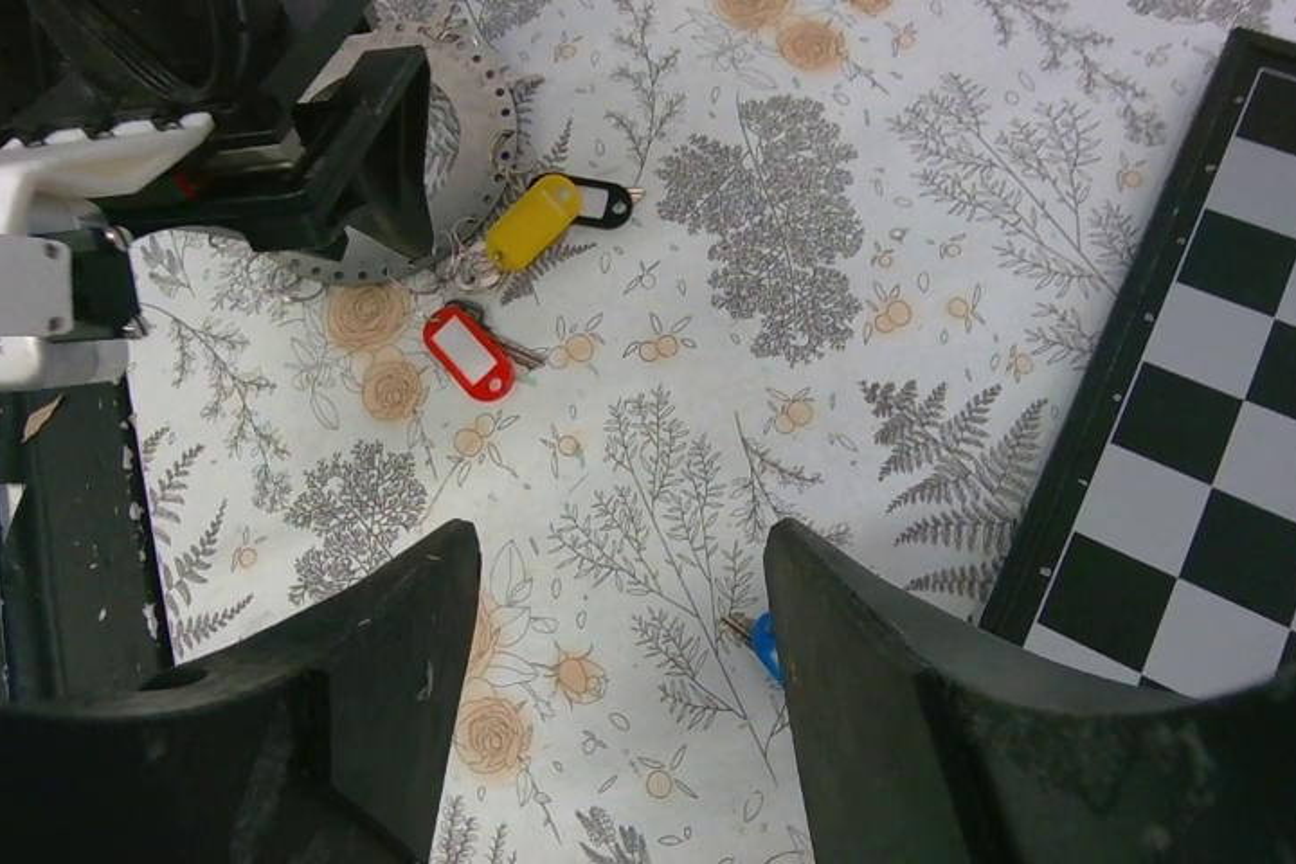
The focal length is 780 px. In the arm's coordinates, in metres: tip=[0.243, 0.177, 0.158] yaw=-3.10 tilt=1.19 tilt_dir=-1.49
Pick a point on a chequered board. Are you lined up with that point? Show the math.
Chequered board: at (1214, 575)
Going straight down, the gripper lands at: (667, 615)
Error right in the picture ≈ 0.185 m
Error up in the picture ≈ 0.007 m
Picture right, in the arm's axes = (cos(yaw), sin(yaw)) = (cos(-3.10), sin(-3.10)) = (-0.999, -0.042)
Picture up, in the arm's axes = (-sin(yaw), cos(yaw)) = (0.042, -0.999)
Move = error right * picture right + error up * picture up = 0.185 * (-0.999, -0.042) + 0.007 * (0.042, -0.999) = (-0.185, -0.015) m
New position = tip + move = (0.243, 0.177) + (-0.185, -0.015) = (0.058, 0.162) m
Length of the move = sqrt((-0.185)^2 + (-0.015)^2) = 0.186 m
Lined up (within 0.02 m)? 0.186 >= 0.02, so no
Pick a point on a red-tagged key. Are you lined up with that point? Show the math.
Red-tagged key: at (456, 337)
Going straight down, the gripper lands at: (667, 615)
Error right in the picture ≈ -0.087 m
Error up in the picture ≈ 0.117 m
Picture right, in the arm's axes = (cos(yaw), sin(yaw)) = (cos(-3.10), sin(-3.10)) = (-0.999, -0.042)
Picture up, in the arm's axes = (-sin(yaw), cos(yaw)) = (0.042, -0.999)
Move = error right * picture right + error up * picture up = -0.087 * (-0.999, -0.042) + 0.117 * (0.042, -0.999) = (0.092, -0.113) m
New position = tip + move = (0.243, 0.177) + (0.092, -0.113) = (0.335, 0.064) m
Length of the move = sqrt(0.092^2 + (-0.113)^2) = 0.146 m
Lined up (within 0.02 m)? 0.146 >= 0.02, so no
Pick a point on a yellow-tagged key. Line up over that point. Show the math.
Yellow-tagged key: at (530, 225)
Going straight down, the gripper lands at: (667, 615)
Error right in the picture ≈ -0.054 m
Error up in the picture ≈ 0.163 m
Picture right, in the arm's axes = (cos(yaw), sin(yaw)) = (cos(-3.10), sin(-3.10)) = (-0.999, -0.042)
Picture up, in the arm's axes = (-sin(yaw), cos(yaw)) = (0.042, -0.999)
Move = error right * picture right + error up * picture up = -0.054 * (-0.999, -0.042) + 0.163 * (0.042, -0.999) = (0.061, -0.161) m
New position = tip + move = (0.243, 0.177) + (0.061, -0.161) = (0.304, 0.016) m
Length of the move = sqrt(0.061^2 + (-0.161)^2) = 0.172 m
Lined up before the move (within 0.02 m)? 0.172 >= 0.02, so no
